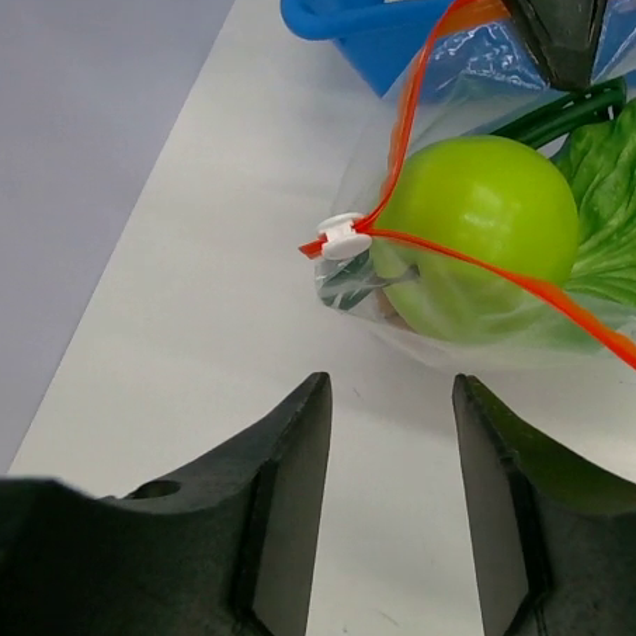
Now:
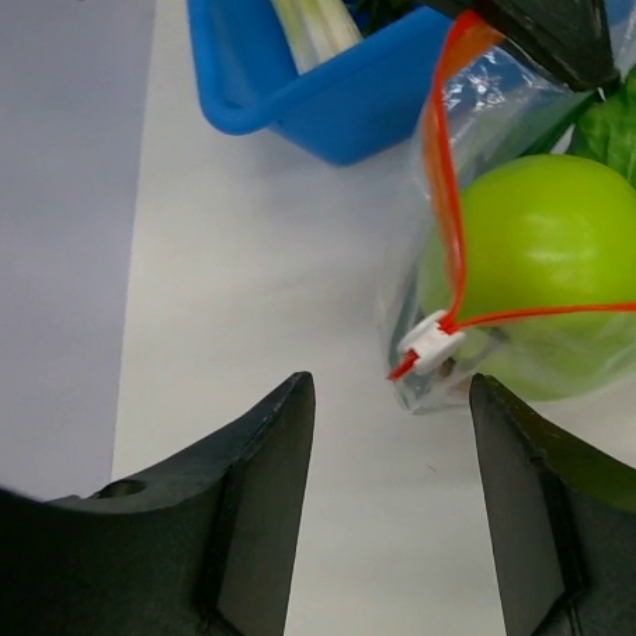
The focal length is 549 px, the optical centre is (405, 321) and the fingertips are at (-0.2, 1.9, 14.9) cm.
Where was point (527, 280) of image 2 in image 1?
[446, 228]
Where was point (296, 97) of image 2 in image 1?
[363, 21]
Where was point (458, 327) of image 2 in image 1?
[368, 232]
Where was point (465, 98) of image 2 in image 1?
[458, 58]
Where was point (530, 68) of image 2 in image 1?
[522, 52]
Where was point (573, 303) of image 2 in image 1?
[467, 254]
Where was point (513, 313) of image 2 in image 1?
[415, 240]
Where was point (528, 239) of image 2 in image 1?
[464, 198]
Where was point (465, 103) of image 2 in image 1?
[457, 62]
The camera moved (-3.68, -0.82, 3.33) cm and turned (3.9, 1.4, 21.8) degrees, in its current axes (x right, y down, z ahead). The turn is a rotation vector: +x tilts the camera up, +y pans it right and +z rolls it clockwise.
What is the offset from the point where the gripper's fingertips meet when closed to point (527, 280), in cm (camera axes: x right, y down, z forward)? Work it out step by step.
In image 1: (446, 228)
Lens distortion: small
Corrected for the turn = (446, 228) rotated by (-3.9, -1.4, -21.8) degrees = (402, 259)
Disparity in x = 402 - 527 = -125 px
Pixels from centre = 402 - 405 = -3 px
Depth = (focal length * move right - pixels from centre * move ahead) / disparity = (549 * (-3.68) - (-3) * 3.33) / (-125) = (-2020.32 - (-9.99)) / (-125) = -2010.33 / (-125) = 16.1 cm
Right of the camera = (x - centre x) * depth / focal length = (527 - 405) * 16.1 / 549 = 3.6 cm
Down from the camera = (y - centre y) * depth / focal length = (280 - 321) * 16.1 / 549 = -1.2 cm
Offset = (right, down, depth) - fingertips = (3.6, -1.2, 16.1) - (-0.2, 1.9, 14.9) = (3.8, -3.1, 1.2) cm
Between the fingers? no
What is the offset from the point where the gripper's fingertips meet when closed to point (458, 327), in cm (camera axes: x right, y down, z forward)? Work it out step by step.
In image 1: (368, 232)
Lens distortion: small
Corrected for the turn = (368, 232) rotated by (-3.9, -1.4, -21.8) degrees = (332, 291)
Disparity in x = 332 - 458 = -126 px
Pixels from centre = 332 - 405 = -73 px
Depth = (focal length * move right - pixels from centre * move ahead) / disparity = (549 * (-3.68) - (-73) * 3.33) / (-126) = (-2020.32 - (-243.09)) / (-126) = -1777.23 / (-126) = 14.1 cm
Right of the camera = (x - centre x) * depth / focal length = (458 - 405) * 14.1 / 549 = 1.4 cm
Down from the camera = (y - centre y) * depth / focal length = (327 - 321) * 14.1 / 549 = 0.2 cm
Offset = (right, down, depth) - fingertips = (1.4, 0.2, 14.1) - (-0.2, 1.9, 14.9) = (1.6, -1.7, -0.8) cm
Between the fingers? maybe
